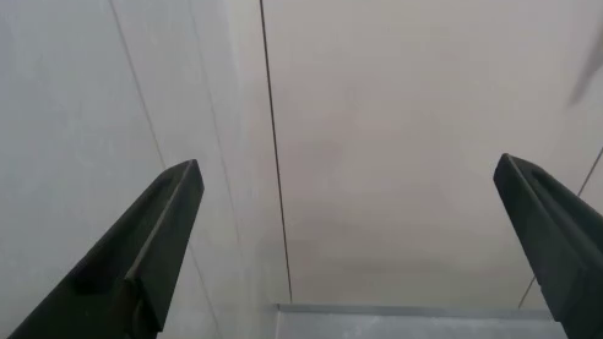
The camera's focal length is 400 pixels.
The depth at point [264, 238] is 58.9 centimetres.
The depth of point [266, 132] is 47.9 centimetres.
With point [349, 202] set to zero depth, point [354, 286] sits at 12.0 centimetres.
Out of point [345, 193] and point [379, 42], the one further from the camera is point [345, 193].
Point [255, 315] is at a depth of 55.5 centimetres.
